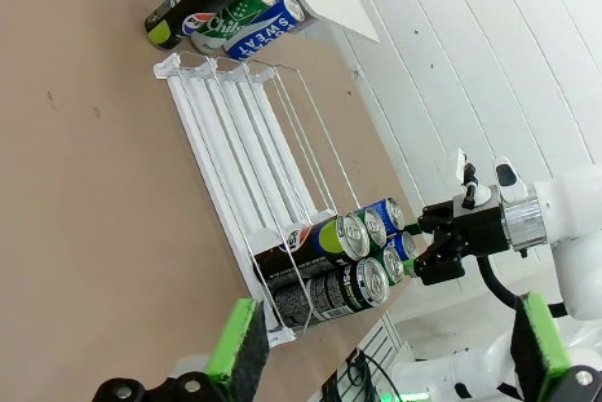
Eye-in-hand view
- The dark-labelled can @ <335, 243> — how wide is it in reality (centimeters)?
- approximately 5.4 centimeters
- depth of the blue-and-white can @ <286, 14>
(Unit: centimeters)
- approximately 67.2 centimeters
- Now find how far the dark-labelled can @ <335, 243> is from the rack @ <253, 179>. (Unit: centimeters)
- approximately 19.1 centimeters
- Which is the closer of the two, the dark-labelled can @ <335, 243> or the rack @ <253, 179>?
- the dark-labelled can
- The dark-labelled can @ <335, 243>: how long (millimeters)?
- approximately 133 millimeters
